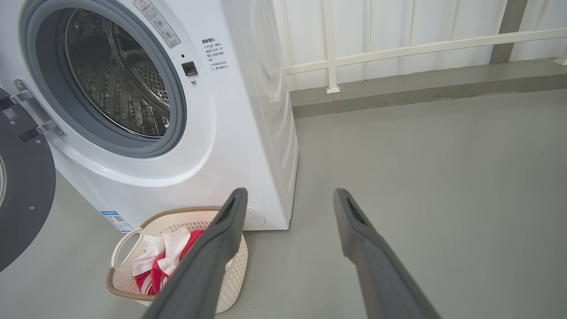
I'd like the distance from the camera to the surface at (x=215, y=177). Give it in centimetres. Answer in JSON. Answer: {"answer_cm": 57.6}
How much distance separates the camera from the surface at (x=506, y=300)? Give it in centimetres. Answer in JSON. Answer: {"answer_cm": 43.8}
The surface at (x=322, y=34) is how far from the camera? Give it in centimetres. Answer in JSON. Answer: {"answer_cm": 127.3}
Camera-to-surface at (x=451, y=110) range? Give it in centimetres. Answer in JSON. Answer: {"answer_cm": 112.9}
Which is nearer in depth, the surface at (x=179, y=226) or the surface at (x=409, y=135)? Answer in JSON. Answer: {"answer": "surface at (x=179, y=226)"}
